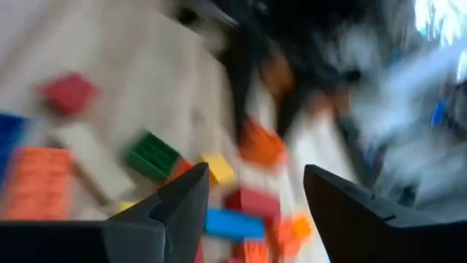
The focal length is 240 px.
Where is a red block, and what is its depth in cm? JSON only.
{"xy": [70, 92], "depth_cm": 20.8}
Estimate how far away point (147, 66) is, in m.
0.31
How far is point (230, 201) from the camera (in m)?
0.26
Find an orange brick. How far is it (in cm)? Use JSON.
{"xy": [252, 251], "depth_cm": 23.7}
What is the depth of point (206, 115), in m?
0.33
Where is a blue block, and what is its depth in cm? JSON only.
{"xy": [230, 225], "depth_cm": 24.4}
